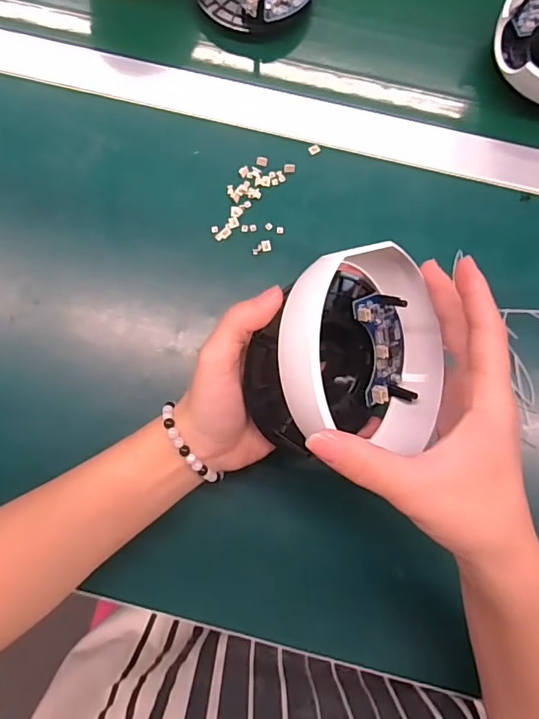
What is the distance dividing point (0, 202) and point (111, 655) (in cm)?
32.6

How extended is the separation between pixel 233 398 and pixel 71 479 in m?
0.106

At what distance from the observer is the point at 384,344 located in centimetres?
27.6

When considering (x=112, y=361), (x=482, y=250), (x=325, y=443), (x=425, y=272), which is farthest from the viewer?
(x=482, y=250)

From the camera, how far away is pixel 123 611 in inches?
13.88

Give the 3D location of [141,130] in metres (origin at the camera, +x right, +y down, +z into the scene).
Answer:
(-0.102, -0.182, 0.354)

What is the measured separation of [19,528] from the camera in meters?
0.260

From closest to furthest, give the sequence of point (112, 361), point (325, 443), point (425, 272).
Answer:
point (325, 443) < point (425, 272) < point (112, 361)

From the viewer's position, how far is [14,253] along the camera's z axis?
1.105ft

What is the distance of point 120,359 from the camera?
32.7cm

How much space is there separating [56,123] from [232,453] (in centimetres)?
29.5

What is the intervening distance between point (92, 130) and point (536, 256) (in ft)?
1.174

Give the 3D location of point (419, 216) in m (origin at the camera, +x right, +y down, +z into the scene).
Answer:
(0.115, -0.111, 0.359)

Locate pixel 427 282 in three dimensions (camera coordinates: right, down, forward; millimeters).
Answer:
(88, -44, 266)

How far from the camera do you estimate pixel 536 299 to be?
35.5 cm

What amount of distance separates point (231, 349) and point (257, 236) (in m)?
0.141

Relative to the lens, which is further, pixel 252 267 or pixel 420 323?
pixel 252 267

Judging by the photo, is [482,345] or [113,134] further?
[113,134]

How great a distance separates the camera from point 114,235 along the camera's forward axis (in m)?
0.341

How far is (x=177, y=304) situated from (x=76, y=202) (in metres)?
0.116

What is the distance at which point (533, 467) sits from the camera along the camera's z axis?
0.341 meters

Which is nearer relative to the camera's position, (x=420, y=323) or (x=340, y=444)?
(x=340, y=444)

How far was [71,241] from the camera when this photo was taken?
0.342m
